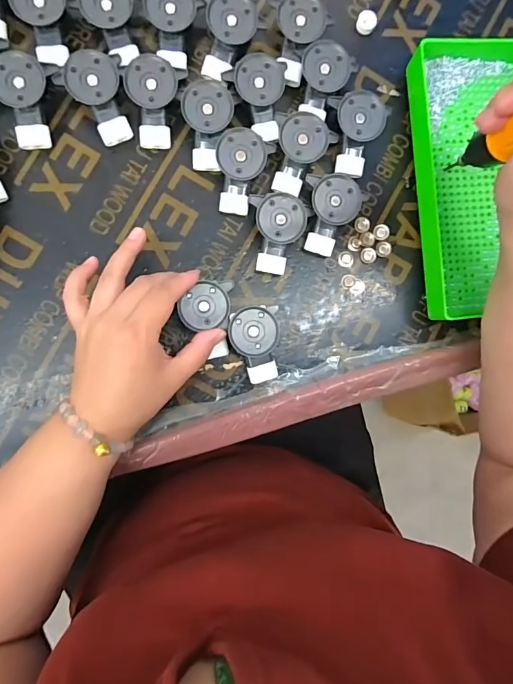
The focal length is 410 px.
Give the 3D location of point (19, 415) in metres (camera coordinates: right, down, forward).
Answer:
(-0.203, 0.063, 0.352)

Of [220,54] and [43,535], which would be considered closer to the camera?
[43,535]

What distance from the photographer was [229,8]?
348 millimetres

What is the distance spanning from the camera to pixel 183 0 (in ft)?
1.129

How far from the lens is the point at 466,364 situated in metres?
0.392

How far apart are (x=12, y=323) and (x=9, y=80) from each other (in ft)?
0.642

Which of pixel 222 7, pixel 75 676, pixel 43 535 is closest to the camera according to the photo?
pixel 75 676

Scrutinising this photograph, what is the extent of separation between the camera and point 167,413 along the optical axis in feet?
1.188

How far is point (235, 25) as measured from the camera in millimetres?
350

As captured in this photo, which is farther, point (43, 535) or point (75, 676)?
point (43, 535)

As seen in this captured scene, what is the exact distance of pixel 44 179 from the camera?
1.169 ft

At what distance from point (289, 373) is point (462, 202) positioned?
0.228 metres

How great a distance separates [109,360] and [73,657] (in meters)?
0.180

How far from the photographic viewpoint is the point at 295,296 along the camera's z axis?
37.9cm

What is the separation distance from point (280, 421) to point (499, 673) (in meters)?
0.215

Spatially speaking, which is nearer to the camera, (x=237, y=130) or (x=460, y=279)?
(x=237, y=130)

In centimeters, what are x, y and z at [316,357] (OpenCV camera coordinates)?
(5.6, 1.5, 38.0)

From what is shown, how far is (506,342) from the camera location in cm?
32.6

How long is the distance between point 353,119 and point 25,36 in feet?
0.963

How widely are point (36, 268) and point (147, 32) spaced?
0.233m

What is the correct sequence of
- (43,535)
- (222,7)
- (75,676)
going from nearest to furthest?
(75,676), (43,535), (222,7)

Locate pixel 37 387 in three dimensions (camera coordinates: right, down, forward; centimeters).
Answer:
(-18.9, 4.0, 35.5)

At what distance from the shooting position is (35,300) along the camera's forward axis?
354 millimetres
